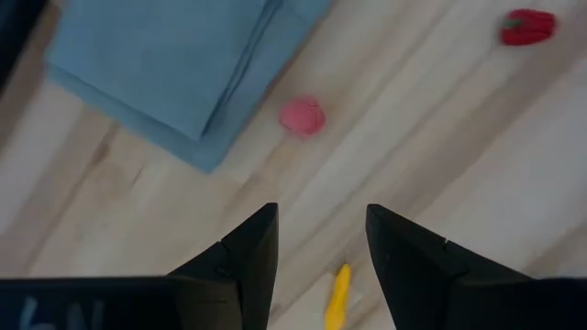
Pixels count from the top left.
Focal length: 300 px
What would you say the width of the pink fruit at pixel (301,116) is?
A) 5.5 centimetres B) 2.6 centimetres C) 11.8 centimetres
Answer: B
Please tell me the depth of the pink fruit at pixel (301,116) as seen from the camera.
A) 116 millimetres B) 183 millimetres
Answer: B
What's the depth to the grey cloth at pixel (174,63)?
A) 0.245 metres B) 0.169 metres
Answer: B
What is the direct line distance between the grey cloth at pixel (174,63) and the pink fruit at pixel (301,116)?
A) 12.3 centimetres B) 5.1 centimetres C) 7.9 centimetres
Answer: C
